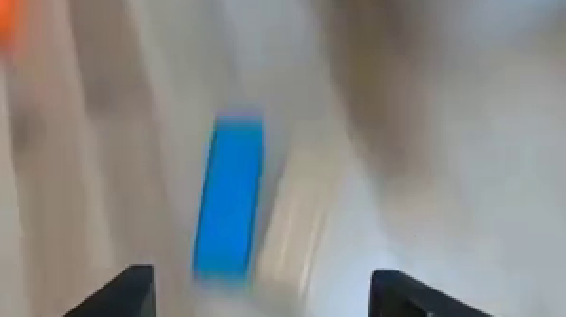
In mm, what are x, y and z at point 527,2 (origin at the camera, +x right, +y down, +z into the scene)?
(115, -74, 313)

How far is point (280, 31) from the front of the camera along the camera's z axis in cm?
34.3

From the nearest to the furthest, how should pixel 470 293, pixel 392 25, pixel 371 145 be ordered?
1. pixel 470 293
2. pixel 371 145
3. pixel 392 25

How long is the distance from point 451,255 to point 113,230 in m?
0.16

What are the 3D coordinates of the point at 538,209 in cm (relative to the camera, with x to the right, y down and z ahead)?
(11.7, 2.4, 30.0)

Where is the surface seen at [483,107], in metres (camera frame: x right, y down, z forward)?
(0.098, -0.025, 0.321)

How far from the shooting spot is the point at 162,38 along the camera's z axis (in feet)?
1.13

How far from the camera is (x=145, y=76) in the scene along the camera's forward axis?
336 mm

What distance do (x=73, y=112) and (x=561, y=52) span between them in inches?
10.09

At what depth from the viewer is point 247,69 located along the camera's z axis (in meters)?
0.34

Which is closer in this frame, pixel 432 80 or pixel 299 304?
pixel 299 304

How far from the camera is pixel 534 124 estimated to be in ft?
1.04

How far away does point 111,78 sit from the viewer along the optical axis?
1.106 feet

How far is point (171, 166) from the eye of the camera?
0.32 meters

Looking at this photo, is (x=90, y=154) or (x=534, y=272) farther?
(x=90, y=154)

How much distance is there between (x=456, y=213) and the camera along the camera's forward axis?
301 mm

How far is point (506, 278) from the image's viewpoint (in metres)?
0.29

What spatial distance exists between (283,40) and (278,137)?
2.26 inches

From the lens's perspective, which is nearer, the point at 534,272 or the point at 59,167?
the point at 534,272

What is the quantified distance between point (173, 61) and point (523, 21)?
0.18 meters

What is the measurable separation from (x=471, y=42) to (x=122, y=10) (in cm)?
19.3

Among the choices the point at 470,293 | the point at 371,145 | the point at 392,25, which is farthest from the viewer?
the point at 392,25

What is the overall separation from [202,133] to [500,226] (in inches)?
5.97
